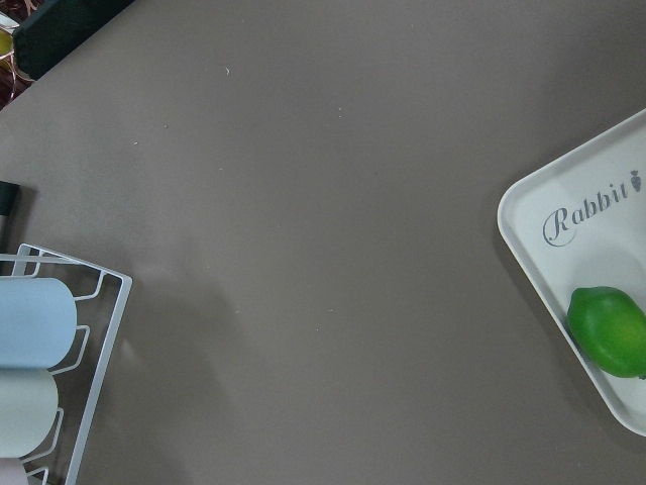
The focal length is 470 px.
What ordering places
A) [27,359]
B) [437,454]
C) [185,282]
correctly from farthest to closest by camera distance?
[185,282], [437,454], [27,359]

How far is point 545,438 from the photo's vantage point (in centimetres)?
37.2

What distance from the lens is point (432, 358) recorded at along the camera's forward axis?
1.300 feet

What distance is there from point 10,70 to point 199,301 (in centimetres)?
40.2

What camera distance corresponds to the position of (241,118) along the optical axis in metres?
0.45

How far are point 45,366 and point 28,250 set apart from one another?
170 mm

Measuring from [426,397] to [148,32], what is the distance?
0.45 m

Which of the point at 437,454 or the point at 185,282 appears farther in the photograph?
the point at 185,282

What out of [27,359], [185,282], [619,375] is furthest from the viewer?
[185,282]

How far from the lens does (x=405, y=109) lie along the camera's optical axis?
16.46 inches

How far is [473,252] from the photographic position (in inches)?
15.57

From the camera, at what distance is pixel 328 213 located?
42.6cm

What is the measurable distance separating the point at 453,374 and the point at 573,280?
12.3 cm

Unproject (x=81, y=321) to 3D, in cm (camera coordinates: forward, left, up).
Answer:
(47.5, 24.5, -7.7)

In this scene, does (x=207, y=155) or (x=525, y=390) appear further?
(x=207, y=155)

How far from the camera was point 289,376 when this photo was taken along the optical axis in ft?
1.39

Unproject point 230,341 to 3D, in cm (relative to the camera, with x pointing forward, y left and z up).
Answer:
(43.8, 8.7, -8.9)

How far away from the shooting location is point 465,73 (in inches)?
16.08

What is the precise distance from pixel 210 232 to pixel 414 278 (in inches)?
7.74

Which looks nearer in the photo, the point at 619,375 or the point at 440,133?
the point at 619,375

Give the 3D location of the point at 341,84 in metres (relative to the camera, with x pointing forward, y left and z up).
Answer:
(0.433, -0.017, 0.148)

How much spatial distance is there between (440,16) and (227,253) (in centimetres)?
28.8

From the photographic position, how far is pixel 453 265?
398 millimetres
